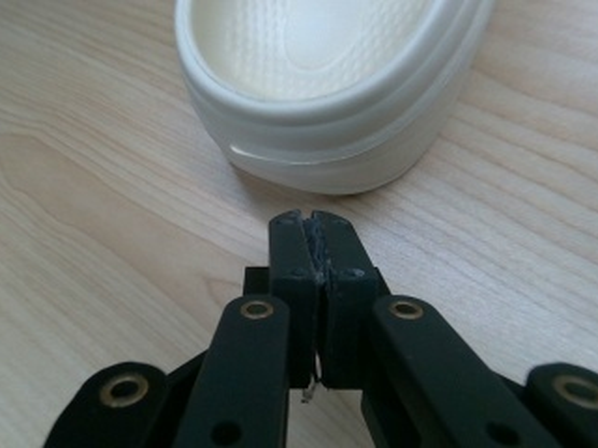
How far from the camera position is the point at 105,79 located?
0.566 feet

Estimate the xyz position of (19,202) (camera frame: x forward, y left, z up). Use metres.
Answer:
(0.159, 0.115, 0.009)

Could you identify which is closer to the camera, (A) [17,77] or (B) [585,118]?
(B) [585,118]

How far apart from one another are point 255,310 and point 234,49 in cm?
9.5

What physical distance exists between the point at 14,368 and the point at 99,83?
12.0cm

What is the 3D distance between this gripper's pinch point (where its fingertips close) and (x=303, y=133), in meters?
0.031

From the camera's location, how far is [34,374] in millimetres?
135

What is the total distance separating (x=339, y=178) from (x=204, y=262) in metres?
0.056

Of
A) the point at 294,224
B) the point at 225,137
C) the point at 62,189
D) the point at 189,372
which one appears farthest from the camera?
the point at 62,189

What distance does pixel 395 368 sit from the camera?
0.209 ft

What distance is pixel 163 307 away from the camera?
136 mm

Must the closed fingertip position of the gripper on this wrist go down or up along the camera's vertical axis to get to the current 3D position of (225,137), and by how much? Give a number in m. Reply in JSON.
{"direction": "up", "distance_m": 0.033}

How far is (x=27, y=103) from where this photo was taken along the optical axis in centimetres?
17.6

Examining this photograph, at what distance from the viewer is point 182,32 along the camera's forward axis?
119mm

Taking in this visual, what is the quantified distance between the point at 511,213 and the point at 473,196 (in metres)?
0.012

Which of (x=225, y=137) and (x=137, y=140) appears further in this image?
(x=137, y=140)

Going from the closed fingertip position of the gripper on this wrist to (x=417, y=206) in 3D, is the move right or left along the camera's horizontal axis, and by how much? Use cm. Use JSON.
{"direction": "right", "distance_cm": 3.7}

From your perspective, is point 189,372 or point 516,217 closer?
point 189,372

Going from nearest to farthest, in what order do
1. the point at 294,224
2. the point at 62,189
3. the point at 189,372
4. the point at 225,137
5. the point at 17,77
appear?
the point at 189,372, the point at 294,224, the point at 225,137, the point at 62,189, the point at 17,77

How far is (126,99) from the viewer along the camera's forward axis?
0.167 m

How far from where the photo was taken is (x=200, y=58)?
11.8 cm

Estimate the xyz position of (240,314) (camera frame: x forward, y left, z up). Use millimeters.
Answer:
(69, 10, -15)

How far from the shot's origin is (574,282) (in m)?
0.121

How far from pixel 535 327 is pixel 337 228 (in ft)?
0.226

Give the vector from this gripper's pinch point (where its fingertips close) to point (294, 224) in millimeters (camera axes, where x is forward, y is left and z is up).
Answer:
(-15, 3, 6)

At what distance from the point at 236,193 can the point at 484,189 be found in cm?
8.3

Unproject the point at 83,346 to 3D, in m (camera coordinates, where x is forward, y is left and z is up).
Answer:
(0.136, 0.075, -0.043)
